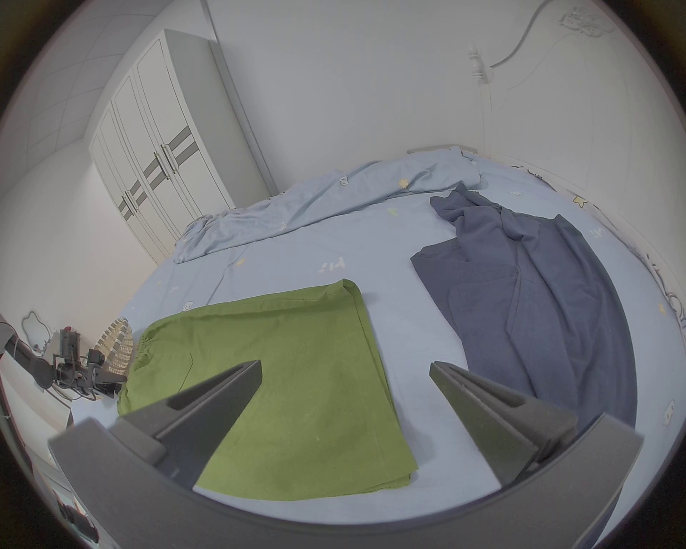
[request] Which one is deeper in the image, point column 391, row 280 or point column 403, row 397?
[A] point column 391, row 280 [B] point column 403, row 397
[reply] A
[request] Nearer to camera: point column 423, row 214, or point column 304, row 346?
[A] point column 304, row 346 [B] point column 423, row 214
[reply] A
[request] Tell me if point column 197, row 335 is nearer to the camera than 50cm.
[A] No [B] Yes
[reply] B
[request] the depth at point column 374, row 168?
[A] 31cm [B] 58cm
[reply] B
[request] how about point column 486, row 150, is it farther than 40cm from the camera
[A] No [B] Yes
[reply] B
[request] Estimate the distance that separates point column 423, row 214 and point column 391, row 280.
[A] 11cm [B] 6cm [C] 23cm [D] 3cm
[reply] C
